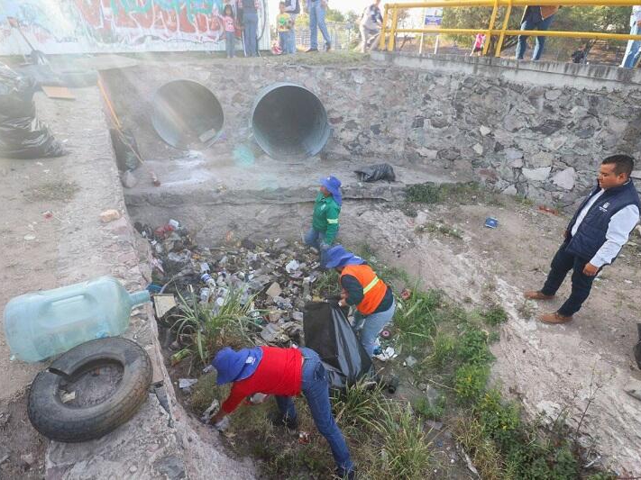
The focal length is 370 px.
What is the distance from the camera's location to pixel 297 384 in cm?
265

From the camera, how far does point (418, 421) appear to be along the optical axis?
3.28 meters

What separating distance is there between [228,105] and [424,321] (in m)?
5.75

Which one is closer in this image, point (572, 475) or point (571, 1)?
point (572, 475)

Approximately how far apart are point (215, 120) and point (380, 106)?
3.54m

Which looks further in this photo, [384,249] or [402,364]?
[384,249]

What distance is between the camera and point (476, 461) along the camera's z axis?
304 cm

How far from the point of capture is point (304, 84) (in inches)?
296

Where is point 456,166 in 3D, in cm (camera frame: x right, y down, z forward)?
(260, -141, 704)

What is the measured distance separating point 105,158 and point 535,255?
5845 mm

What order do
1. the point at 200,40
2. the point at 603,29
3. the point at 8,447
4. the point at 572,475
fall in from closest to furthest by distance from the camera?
1. the point at 8,447
2. the point at 572,475
3. the point at 200,40
4. the point at 603,29

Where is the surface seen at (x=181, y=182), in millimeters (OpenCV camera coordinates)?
(-2265, -941, 6098)

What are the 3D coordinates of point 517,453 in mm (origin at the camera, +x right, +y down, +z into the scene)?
(1615, 1756, 3017)

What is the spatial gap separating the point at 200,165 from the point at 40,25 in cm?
421

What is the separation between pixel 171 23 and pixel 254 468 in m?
9.16

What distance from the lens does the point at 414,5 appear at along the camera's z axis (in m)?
6.76

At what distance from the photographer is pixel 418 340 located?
4195 millimetres

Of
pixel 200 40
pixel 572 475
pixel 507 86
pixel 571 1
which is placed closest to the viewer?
pixel 572 475

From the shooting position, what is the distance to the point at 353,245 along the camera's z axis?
5.87m

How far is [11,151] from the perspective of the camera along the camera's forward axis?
174 inches

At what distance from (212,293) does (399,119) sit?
527 cm

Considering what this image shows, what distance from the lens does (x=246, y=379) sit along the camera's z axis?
251 cm

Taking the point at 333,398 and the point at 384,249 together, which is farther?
the point at 384,249
